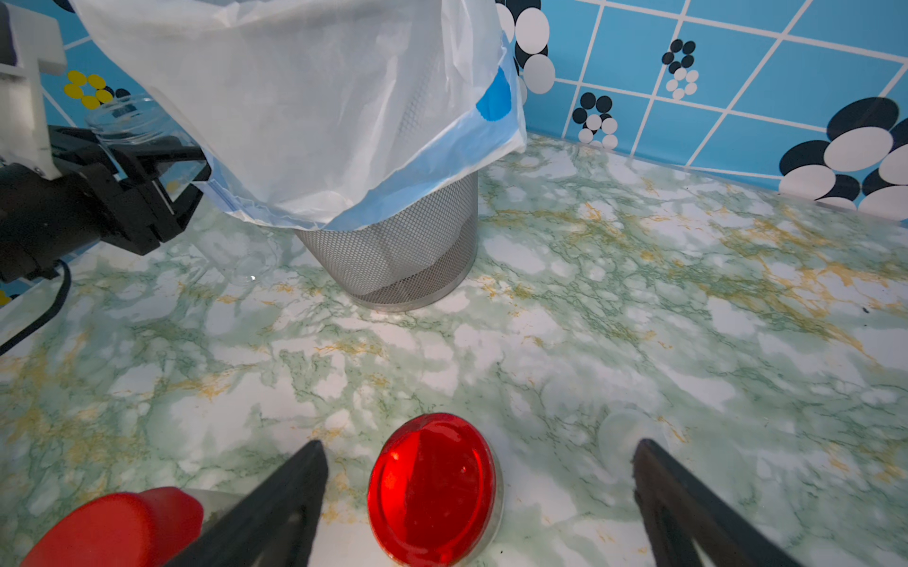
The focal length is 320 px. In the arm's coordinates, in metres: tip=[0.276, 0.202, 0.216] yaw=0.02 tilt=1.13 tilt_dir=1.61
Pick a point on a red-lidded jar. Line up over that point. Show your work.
Red-lidded jar: at (435, 490)
Spot straight below the gripper: (478, 490)
Error right in the picture ≈ -0.021 m
Error up in the picture ≈ -0.001 m
Picture right, in the arm's axes = (cos(yaw), sin(yaw)) = (cos(0.02), sin(0.02)) = (1.000, 0.020)
Picture up, in the arm's axes = (-sin(yaw), cos(yaw)) = (-0.020, 1.000)
Move = error right × picture right + error up × picture up = -0.021 × (1.000, 0.020) + (-0.001) × (-0.020, 1.000) = (-0.021, -0.001) m
New position = tip + move = (0.276, 0.202) + (-0.021, -0.001) = (0.255, 0.201) m
Length of the move = √((-0.021)² + (-0.001)²) = 0.021 m
Lined up to begin with (within 0.02 m)? 0.021 ≥ 0.02, so no
